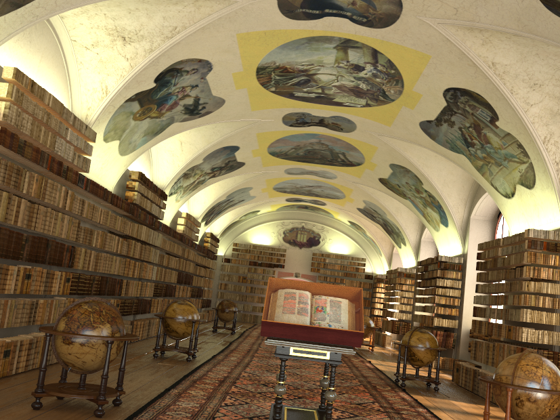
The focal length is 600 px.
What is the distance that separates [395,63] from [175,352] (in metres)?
9.12

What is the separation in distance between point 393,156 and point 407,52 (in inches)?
310

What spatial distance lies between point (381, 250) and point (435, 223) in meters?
13.6

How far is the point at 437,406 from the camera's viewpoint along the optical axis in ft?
38.0

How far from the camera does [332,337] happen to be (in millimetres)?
7275

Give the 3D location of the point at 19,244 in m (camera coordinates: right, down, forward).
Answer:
(-4.41, 0.59, 10.27)

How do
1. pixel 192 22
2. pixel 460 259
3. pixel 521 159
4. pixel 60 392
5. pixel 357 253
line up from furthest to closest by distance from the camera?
pixel 357 253
pixel 460 259
pixel 521 159
pixel 192 22
pixel 60 392

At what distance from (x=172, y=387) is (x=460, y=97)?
9105mm

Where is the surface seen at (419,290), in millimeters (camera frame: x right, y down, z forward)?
(5416, 3141, 23137)

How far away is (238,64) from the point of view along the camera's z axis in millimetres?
14620

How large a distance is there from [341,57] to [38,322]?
28.8 ft

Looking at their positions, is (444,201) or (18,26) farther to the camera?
(444,201)

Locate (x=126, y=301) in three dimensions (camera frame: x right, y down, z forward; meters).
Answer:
(-4.38, 2.60, 17.18)

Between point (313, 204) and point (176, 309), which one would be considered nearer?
point (176, 309)

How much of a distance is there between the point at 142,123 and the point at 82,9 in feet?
14.1

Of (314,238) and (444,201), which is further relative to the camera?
(314,238)

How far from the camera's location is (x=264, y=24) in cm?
1268

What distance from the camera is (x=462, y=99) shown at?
45.9ft

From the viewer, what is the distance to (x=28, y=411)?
24.1ft

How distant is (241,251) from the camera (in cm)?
3777

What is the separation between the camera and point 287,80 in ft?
52.5

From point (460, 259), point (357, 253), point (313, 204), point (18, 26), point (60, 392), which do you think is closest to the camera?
point (60, 392)

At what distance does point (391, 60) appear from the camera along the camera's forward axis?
13760 mm
